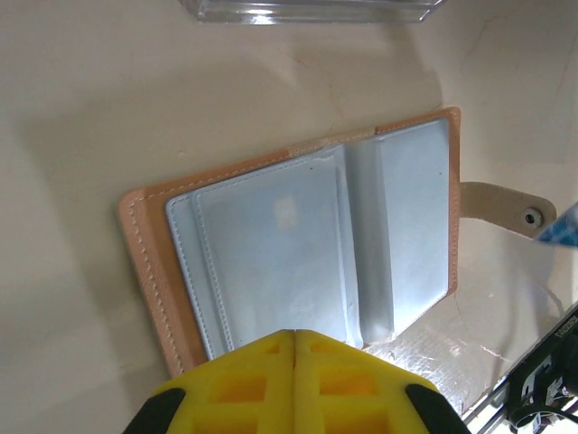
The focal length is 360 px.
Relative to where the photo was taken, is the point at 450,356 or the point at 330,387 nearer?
the point at 330,387

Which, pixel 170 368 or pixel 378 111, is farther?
pixel 378 111

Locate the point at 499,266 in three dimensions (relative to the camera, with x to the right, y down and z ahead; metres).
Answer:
(0.146, 0.034, 0.244)

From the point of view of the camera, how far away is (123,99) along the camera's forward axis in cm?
9.6

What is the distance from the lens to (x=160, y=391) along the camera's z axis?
0.064 metres

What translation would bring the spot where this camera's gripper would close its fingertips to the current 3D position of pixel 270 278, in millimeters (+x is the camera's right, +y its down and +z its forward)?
(-8, -13, 30)

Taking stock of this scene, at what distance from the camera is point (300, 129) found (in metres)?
0.130

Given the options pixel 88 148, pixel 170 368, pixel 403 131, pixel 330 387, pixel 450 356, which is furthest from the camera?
pixel 450 356

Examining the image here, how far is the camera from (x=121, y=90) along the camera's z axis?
0.312 ft

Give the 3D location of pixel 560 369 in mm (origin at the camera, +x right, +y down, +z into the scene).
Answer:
(259, 146, 336)

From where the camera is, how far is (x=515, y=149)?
0.222m

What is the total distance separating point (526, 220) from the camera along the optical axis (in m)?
0.170

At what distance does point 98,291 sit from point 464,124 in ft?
0.603

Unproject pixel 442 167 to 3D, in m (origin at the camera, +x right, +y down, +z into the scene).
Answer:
(0.073, -0.023, 0.168)

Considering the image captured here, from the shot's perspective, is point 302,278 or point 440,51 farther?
point 440,51

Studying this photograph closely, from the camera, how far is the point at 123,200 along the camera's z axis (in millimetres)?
99

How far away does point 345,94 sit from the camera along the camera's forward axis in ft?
0.452

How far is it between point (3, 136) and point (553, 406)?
453 mm

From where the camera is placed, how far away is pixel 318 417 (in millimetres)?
56

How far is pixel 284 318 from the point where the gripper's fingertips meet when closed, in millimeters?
38

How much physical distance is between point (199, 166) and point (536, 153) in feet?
0.776

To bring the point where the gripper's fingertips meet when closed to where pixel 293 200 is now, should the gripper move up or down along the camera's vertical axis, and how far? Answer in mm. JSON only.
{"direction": "up", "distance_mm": 40}

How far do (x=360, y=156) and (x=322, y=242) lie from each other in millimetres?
36

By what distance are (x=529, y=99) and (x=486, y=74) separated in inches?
2.15

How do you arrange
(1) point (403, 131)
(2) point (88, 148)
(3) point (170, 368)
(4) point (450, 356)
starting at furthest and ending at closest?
(4) point (450, 356), (1) point (403, 131), (3) point (170, 368), (2) point (88, 148)

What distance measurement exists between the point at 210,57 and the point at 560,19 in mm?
234

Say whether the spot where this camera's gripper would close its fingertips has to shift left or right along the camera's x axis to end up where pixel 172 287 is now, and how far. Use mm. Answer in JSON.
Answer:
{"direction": "left", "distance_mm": 38}
